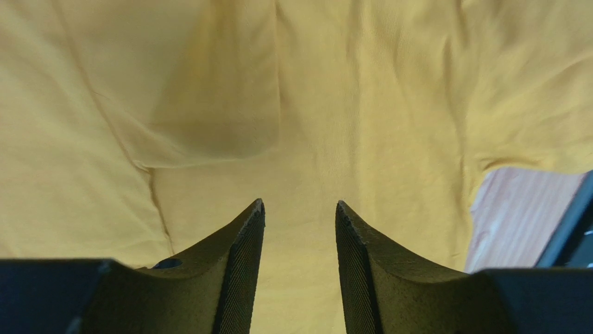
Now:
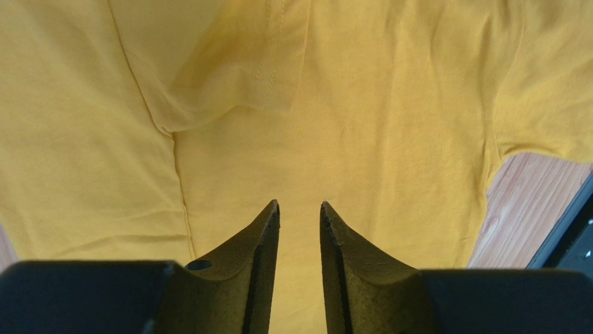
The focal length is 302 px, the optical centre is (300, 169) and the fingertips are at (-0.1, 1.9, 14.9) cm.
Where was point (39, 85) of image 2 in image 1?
[18, 129]
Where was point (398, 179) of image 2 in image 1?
[377, 199]
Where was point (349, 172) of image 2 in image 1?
[326, 195]
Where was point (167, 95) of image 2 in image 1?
[148, 131]
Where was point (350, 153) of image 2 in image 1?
[326, 176]
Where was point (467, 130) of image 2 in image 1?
[443, 147]
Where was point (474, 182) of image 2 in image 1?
[456, 199]
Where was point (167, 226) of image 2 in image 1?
[152, 254]
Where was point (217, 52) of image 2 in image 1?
[190, 89]
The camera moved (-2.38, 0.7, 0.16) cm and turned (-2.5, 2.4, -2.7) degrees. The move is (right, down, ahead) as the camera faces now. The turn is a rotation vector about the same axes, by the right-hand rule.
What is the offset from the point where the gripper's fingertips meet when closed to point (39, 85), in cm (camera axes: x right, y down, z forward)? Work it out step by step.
Match in image 1: (18, 129)
Lens distortion: small
Corrected for the turn = (18, 129) rotated by (2.5, -2.4, 2.7) degrees = (-6, 99)
Disparity in x = -6 − 39 = -45 px
Pixels from centre = -6 − 300 = -306 px
Depth = (focal length × move right − pixels from centre × move ahead) / disparity = (302 × (-2.38) − (-306) × 0.16) / (-45) = (-718.76 − (-48.96)) / (-45) = -669.8 / (-45) = 14.9 cm
Right of the camera ≈ -13.1 cm
Down from the camera ≈ -4.2 cm
Offset = (right, down, depth) − fingertips = (-13.1, -4.2, 14.9) − (-0.1, 1.9, 14.9) = (-13.0, -6.1, 0.0) cm
If I closed now, would that point be between the fingertips? no
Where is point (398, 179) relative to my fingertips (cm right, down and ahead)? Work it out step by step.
Match in image 1: (377, 199)
Lens distortion: small
Corrected for the turn = (377, 199) rotated by (2.5, -2.4, 2.7) degrees = (362, 189)
Disparity in x = 362 − 398 = -36 px
Pixels from centre = 362 − 300 = 62 px
Depth = (focal length × move right − pixels from centre × move ahead) / disparity = (302 × (-2.38) − 62 × 0.16) / (-36) = (-718.76 − 9.92) / (-36) = -728.68 / (-36) = 20.2 cm
Right of the camera = (x − centre x) × depth / focal length = (398 − 300) × 20.2 / 302 = 6.6 cm
Down from the camera = (y − centre y) × depth / focal length = (179 − 169) × 20.2 / 302 = 0.7 cm
Offset = (right, down, depth) − fingertips = (6.6, 0.7, 20.2) − (-0.1, 1.9, 14.9) = (6.7, -1.2, 5.3) cm
If I closed now, would that point be between the fingertips? no
